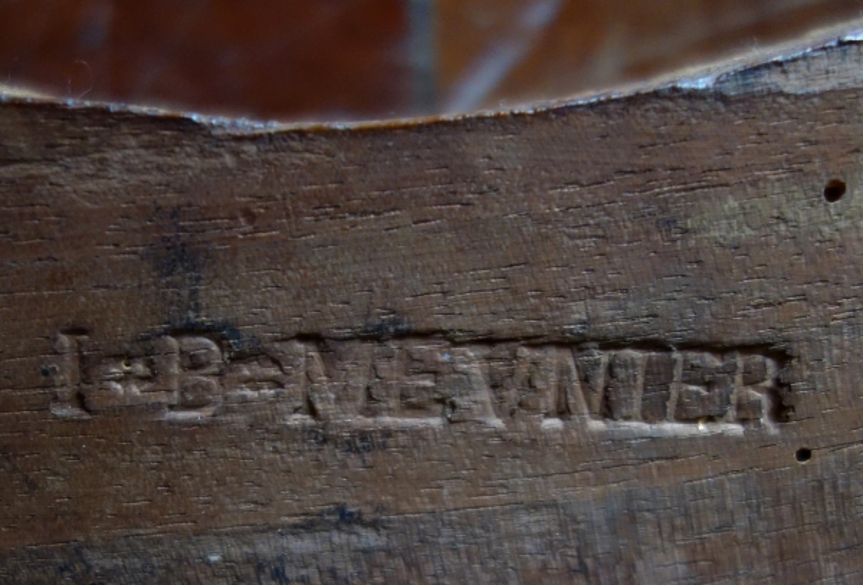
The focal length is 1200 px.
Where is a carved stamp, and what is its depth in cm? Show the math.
Pixel: (422, 380)
Edge pixels: (48, 368), (778, 385)
Size in pixels = sqrt((778 - 48)^2 + (385 - 368)^2) = 730 px
True size: about 3.9 cm
Distance from the camera = focal length * true size / size in pixels = 1200 * 3.9 / 730 = 6.4 cm
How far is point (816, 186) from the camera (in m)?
0.062
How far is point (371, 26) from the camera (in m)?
0.060
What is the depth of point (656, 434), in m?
0.065
